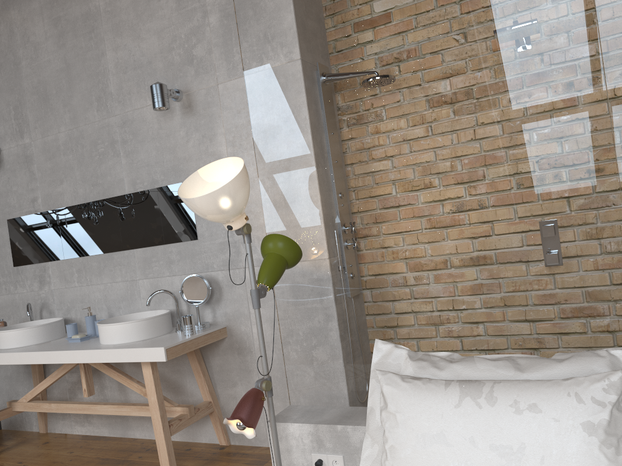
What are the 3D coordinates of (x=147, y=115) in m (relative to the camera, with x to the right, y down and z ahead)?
(-1.08, -0.77, 3.54)

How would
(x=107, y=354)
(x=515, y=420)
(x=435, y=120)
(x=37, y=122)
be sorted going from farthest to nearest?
(x=37, y=122), (x=107, y=354), (x=435, y=120), (x=515, y=420)

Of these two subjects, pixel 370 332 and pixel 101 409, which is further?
pixel 101 409

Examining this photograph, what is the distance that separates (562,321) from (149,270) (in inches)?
103

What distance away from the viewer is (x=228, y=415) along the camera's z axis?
11.2 ft

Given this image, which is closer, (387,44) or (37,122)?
(387,44)

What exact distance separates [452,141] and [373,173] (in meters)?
0.34

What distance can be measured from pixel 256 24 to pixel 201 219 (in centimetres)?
138

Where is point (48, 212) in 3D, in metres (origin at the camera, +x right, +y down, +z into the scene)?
(-1.95, -0.16, 4.02)

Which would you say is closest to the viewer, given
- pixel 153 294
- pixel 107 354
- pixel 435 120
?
pixel 435 120

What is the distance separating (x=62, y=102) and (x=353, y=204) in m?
2.69

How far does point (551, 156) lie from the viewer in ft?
6.25

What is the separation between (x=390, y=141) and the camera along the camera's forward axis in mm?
2162

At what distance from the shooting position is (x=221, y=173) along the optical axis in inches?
80.6

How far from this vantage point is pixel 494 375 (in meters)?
1.72

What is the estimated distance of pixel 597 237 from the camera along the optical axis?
1.86 m

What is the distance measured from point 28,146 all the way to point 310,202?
280 centimetres

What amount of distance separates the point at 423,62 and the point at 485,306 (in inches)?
38.1

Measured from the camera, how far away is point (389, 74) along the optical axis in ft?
7.04

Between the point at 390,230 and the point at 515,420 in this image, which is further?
the point at 390,230

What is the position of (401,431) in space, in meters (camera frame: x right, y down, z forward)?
(0.27, 0.59, 1.61)

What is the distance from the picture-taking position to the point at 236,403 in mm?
3366

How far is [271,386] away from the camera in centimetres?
204
